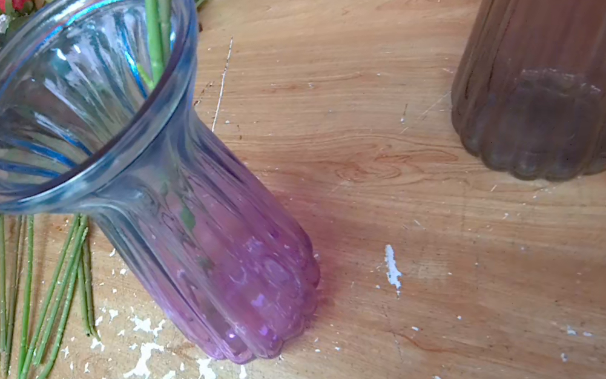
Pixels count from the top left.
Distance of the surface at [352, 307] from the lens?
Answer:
29.5cm
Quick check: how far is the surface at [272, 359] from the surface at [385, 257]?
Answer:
10.2cm
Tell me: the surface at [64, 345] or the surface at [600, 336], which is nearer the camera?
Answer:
the surface at [600, 336]
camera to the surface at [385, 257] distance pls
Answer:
30.8cm
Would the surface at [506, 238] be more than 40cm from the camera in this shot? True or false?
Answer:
false
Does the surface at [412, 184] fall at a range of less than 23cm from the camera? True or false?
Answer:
false
